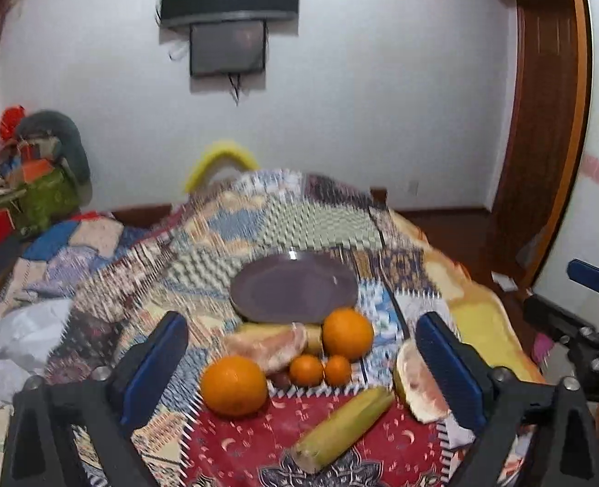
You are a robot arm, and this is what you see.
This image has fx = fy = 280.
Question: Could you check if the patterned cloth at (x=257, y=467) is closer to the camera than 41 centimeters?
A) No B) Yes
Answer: B) Yes

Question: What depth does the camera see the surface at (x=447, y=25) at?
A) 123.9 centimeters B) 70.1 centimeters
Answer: A) 123.9 centimeters

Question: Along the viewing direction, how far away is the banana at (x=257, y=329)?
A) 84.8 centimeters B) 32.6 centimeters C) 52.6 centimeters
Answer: B) 32.6 centimeters

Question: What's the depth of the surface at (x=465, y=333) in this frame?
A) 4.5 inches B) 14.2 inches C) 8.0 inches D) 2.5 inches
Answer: B) 14.2 inches

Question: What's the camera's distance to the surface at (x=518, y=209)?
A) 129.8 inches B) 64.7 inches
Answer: B) 64.7 inches

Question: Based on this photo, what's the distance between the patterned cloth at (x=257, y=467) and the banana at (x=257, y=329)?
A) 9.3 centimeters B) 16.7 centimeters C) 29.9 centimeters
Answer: B) 16.7 centimeters

